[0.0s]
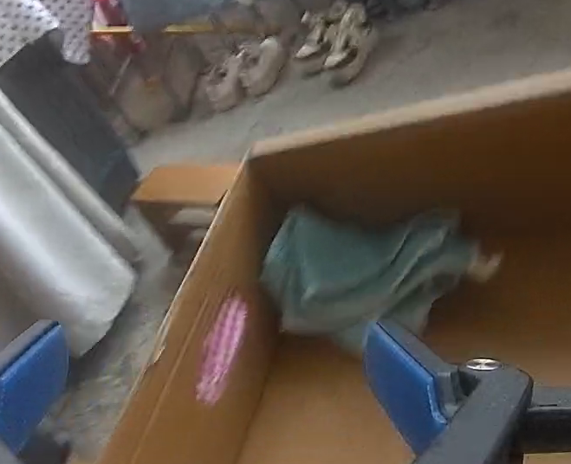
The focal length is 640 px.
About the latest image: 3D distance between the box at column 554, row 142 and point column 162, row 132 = 5.7 ft
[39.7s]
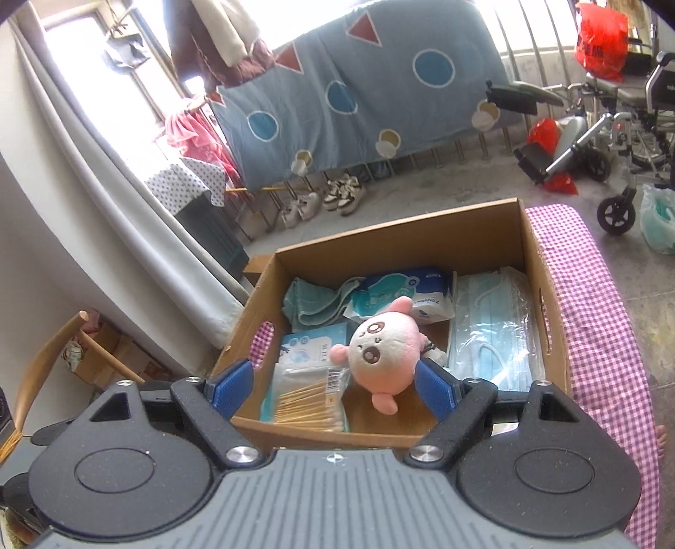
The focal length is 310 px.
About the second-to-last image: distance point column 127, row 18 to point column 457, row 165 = 6.0 ft
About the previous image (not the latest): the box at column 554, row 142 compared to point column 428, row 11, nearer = the box at column 554, row 142
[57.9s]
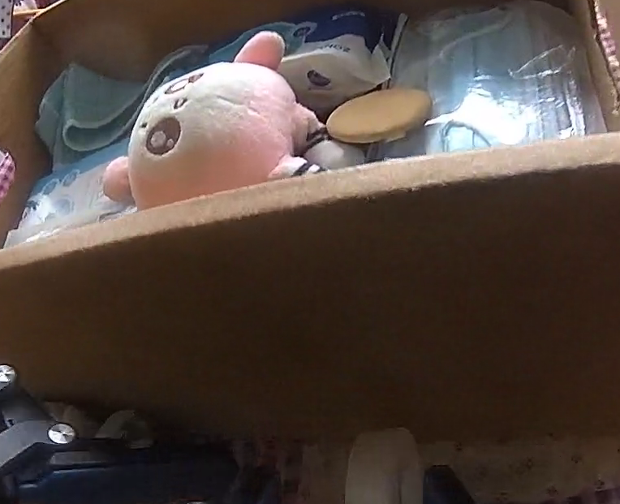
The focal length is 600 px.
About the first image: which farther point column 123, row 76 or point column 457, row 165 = point column 123, row 76
